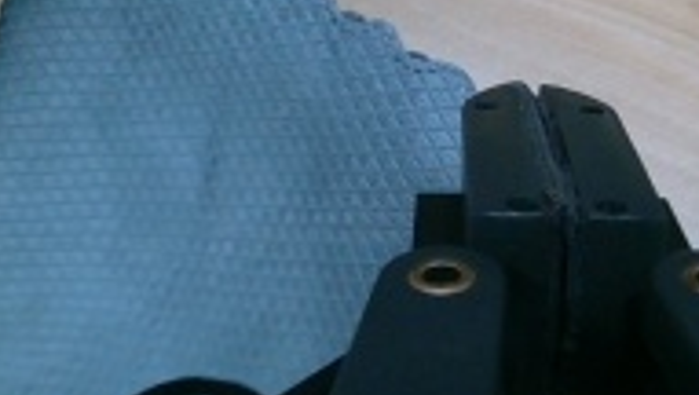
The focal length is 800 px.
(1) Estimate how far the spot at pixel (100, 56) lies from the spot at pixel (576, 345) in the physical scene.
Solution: 10.4 cm
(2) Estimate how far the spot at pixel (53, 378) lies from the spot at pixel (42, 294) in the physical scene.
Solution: 1.8 cm
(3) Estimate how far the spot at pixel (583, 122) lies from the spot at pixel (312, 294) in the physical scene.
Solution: 6.4 cm
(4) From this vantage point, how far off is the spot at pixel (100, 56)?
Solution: 14.7 cm
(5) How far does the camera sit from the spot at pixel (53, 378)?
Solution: 15.4 cm
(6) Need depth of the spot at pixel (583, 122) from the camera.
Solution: 9.4 cm
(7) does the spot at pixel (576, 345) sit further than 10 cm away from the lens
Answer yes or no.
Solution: no
